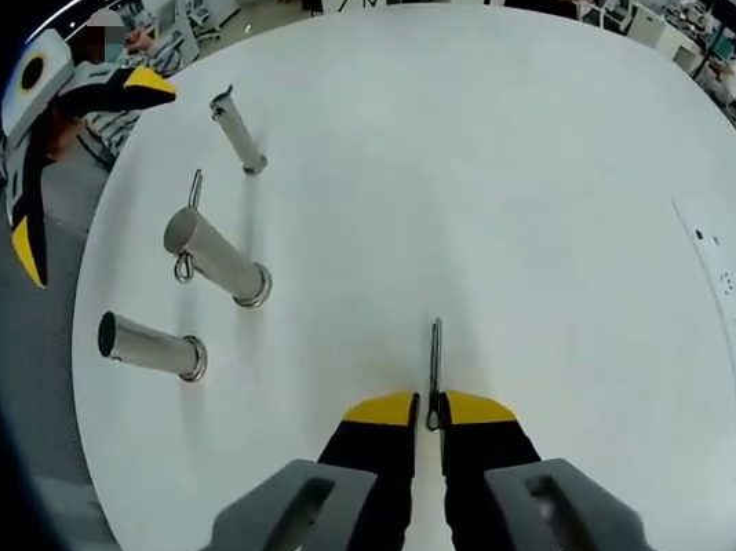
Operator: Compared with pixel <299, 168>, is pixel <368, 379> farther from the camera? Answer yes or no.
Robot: No
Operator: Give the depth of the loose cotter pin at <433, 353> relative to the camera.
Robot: Roughly 5.1 inches
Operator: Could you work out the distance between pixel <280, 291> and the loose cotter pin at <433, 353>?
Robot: Roughly 3.3 inches
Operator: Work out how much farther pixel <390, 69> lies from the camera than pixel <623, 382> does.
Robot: Roughly 4.5 inches
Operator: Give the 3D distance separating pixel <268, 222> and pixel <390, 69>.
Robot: Roughly 7.2 inches
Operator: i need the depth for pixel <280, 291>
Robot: Roughly 6.0 inches
